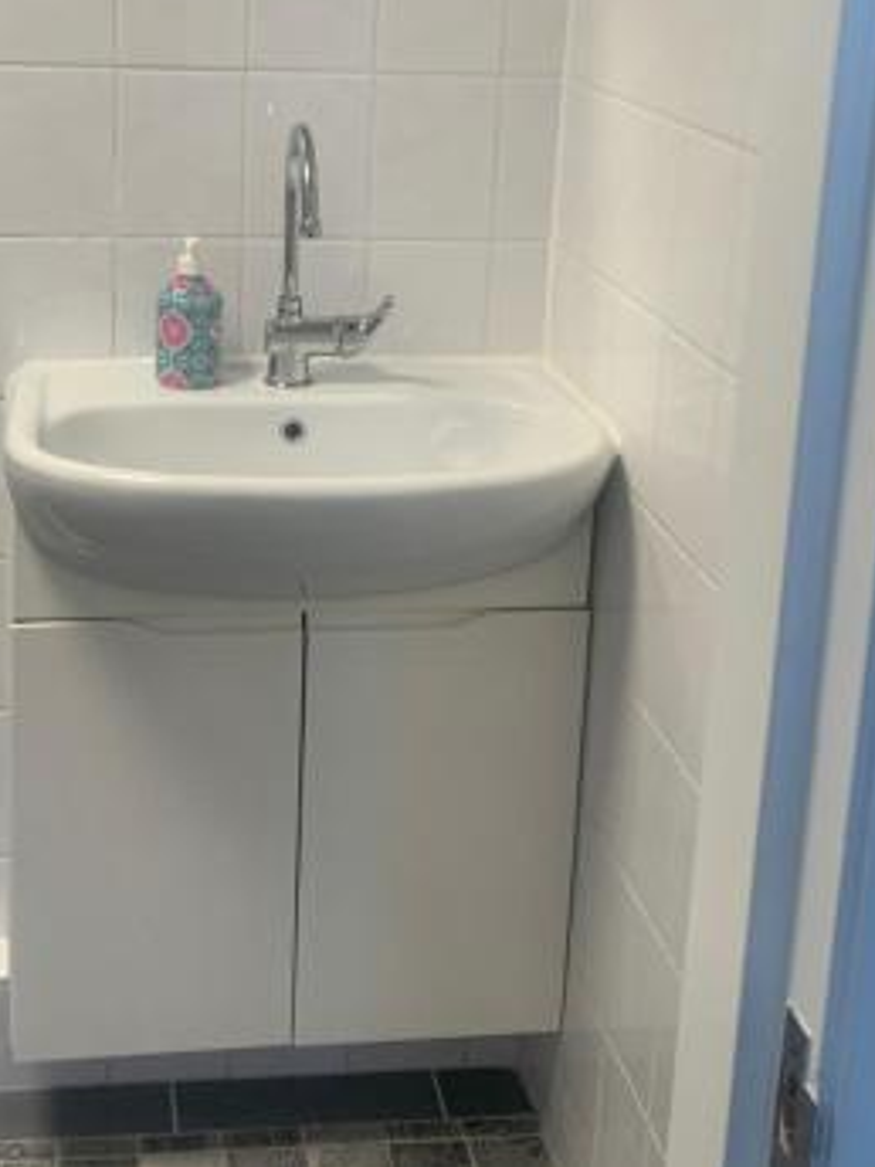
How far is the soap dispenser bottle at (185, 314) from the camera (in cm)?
205.9
